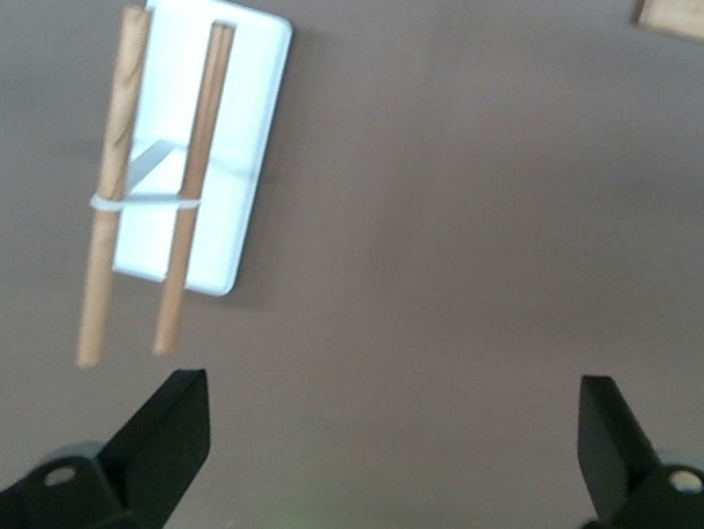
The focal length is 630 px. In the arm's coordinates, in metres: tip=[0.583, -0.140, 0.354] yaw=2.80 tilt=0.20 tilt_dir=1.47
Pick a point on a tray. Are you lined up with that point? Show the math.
Tray: at (242, 101)
Where the gripper would land: (399, 126)
Error right in the picture ≈ -0.120 m
Error up in the picture ≈ 0.025 m
Picture right, in the arm's axes = (cos(yaw), sin(yaw)) = (cos(2.80), sin(2.80)) = (-0.942, 0.335)
Picture up, in the arm's axes = (-sin(yaw), cos(yaw)) = (-0.335, -0.942)
Move = error right × picture right + error up × picture up = -0.120 × (-0.942, 0.335) + 0.025 × (-0.335, -0.942) = (0.105, -0.064) m
Target = tip + move = (0.583, -0.140) + (0.105, -0.064) = (0.688, -0.204) m
Length of the move = √(0.105² + (-0.064)²) = 0.123 m
Lined up (within 0.02 m)? 0.123 ≥ 0.02, so no
